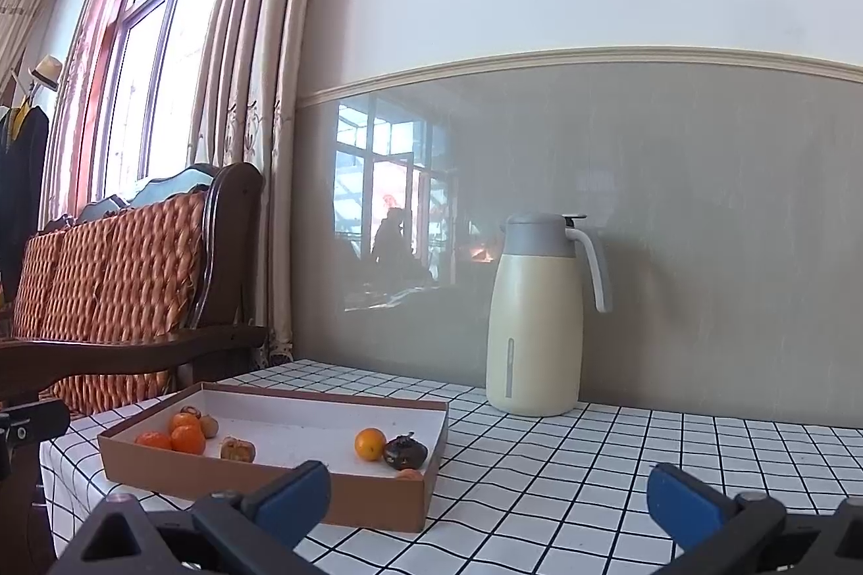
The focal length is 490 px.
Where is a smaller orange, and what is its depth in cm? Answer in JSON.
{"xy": [185, 439], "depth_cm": 43.0}
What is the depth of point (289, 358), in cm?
97.2
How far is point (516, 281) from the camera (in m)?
0.65
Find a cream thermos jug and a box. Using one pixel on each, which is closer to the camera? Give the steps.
Cream thermos jug: pixel (536, 299), depth ≈ 64.2 cm
Box: pixel (291, 427), depth ≈ 55.9 cm
Depths: 55.9 < 64.2
Answer: box
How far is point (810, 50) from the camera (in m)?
0.56
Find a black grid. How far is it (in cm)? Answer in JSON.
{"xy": [536, 510], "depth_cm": 41.1}
